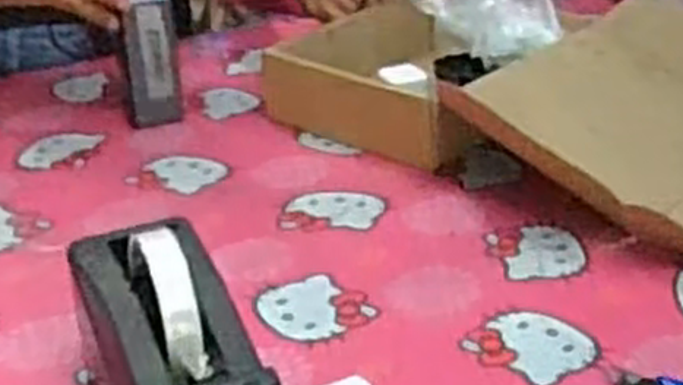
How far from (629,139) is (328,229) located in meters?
0.295

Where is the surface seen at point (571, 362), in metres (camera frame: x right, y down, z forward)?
(0.147, 0.109, 0.710)

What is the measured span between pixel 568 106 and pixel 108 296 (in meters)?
0.523

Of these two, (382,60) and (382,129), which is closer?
(382,129)

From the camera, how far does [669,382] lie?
2.241ft

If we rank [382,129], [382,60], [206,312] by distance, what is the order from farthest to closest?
[382,60]
[382,129]
[206,312]

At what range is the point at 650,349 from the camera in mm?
716

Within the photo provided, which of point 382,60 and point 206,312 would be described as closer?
point 206,312

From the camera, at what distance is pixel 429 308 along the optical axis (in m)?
0.774

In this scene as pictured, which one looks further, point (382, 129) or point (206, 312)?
point (382, 129)

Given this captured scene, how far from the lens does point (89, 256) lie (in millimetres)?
666

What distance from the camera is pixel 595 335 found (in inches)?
28.93

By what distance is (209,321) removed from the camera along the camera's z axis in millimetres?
627

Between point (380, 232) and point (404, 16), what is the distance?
1.145 feet

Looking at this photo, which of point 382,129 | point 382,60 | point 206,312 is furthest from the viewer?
point 382,60

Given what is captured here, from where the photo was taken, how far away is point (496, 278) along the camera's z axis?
80.3 cm

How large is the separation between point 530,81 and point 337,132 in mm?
185

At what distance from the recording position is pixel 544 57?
41.24 inches

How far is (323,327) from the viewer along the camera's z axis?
76.2 centimetres

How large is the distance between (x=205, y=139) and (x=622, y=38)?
413 millimetres

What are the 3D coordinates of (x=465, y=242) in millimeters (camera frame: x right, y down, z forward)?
(96, 38, 851)

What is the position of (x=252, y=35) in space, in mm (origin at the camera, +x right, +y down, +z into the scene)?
(-108, -191, 1366)

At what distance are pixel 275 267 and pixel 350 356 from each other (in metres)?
0.123
